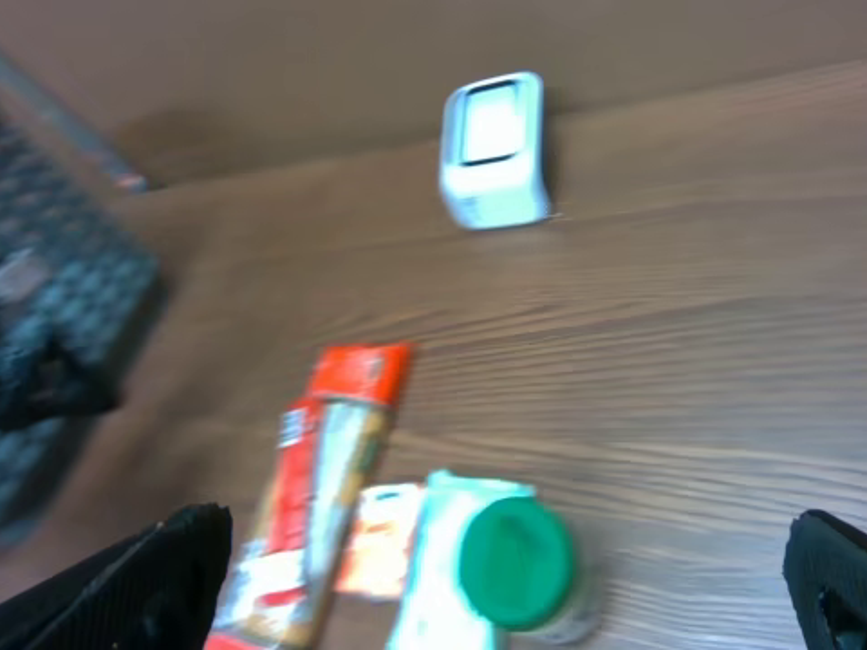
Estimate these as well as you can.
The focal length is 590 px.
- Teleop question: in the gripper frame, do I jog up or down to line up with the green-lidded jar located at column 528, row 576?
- down
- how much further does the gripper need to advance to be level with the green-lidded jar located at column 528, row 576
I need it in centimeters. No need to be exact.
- roughly 15 centimeters
